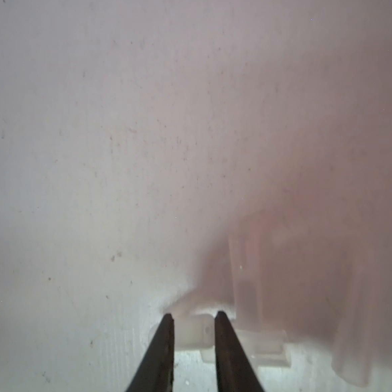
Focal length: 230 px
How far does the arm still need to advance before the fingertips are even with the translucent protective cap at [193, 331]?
0.014 m
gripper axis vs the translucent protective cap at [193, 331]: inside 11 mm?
nope
